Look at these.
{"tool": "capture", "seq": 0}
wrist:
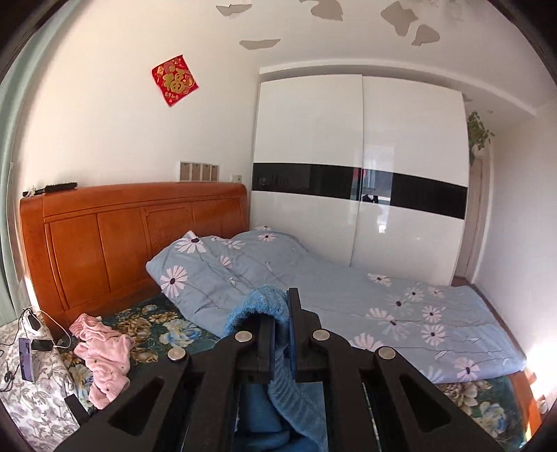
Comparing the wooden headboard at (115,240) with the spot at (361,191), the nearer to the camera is the wooden headboard at (115,240).
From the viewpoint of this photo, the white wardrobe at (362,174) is 5.5 feet away.
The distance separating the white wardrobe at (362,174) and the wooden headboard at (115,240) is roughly 6.0 feet.
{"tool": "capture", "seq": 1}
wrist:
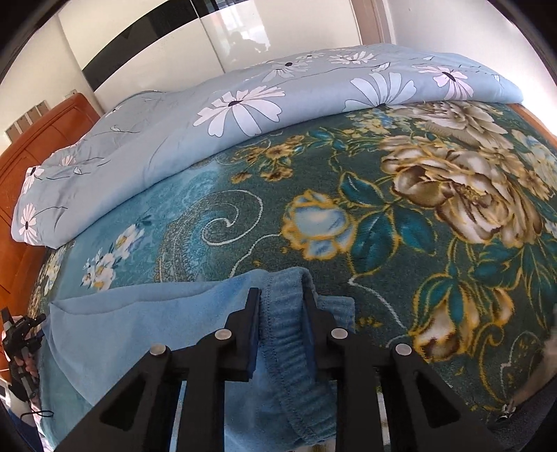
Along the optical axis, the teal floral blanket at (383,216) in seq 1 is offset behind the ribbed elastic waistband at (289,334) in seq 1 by 0.2 feet.
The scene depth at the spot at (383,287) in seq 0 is 4.3 feet.
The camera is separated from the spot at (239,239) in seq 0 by 5.0 feet.
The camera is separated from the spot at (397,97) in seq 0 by 4.5 feet.
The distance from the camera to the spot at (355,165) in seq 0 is 5.6 feet.
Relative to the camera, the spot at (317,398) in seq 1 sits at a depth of 0.3 feet.
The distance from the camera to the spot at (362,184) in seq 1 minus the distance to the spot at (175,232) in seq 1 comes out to -0.2 feet.
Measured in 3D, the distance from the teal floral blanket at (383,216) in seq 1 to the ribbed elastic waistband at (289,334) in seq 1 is 0.5 feet.
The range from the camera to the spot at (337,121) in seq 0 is 5.5 feet.
